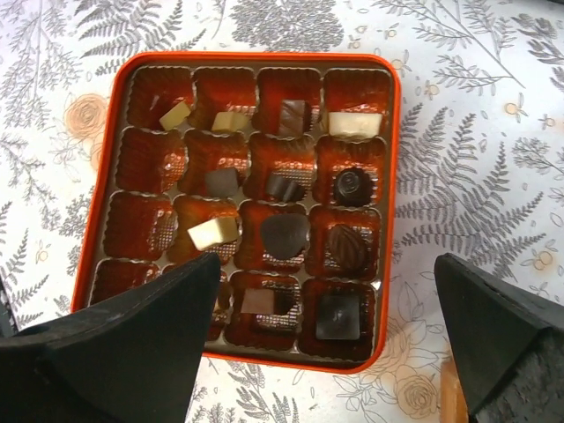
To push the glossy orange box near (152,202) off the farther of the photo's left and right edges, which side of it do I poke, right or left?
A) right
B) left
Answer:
B
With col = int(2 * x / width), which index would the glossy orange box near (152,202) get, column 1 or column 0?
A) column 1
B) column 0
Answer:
B
